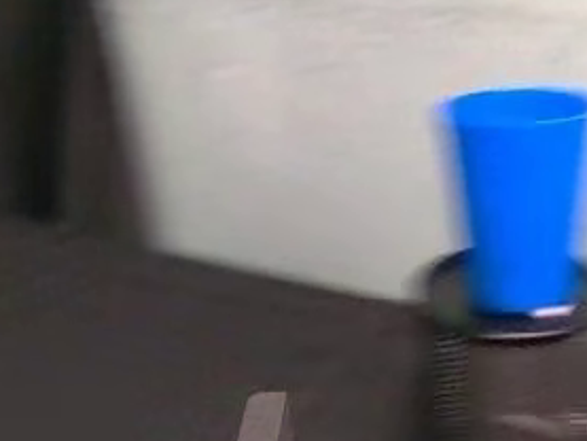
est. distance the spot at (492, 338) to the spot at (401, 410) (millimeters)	135
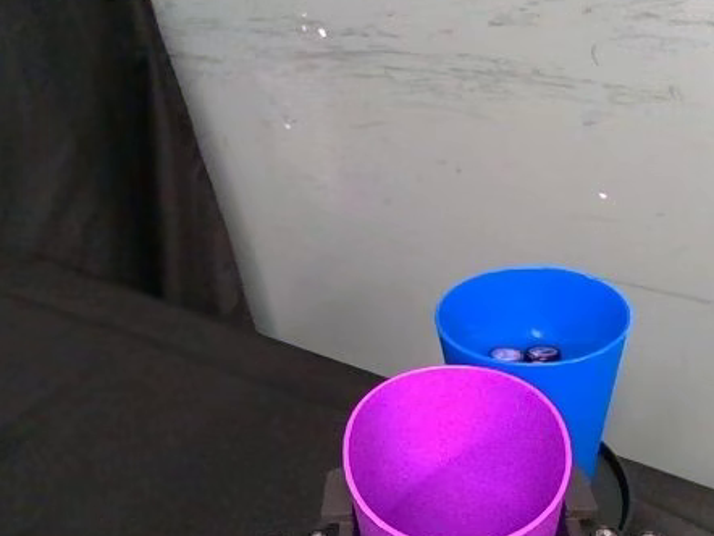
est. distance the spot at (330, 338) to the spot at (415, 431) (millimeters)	812
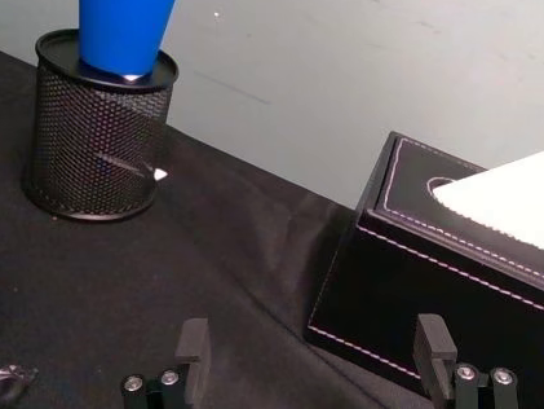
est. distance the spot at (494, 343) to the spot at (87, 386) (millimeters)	197
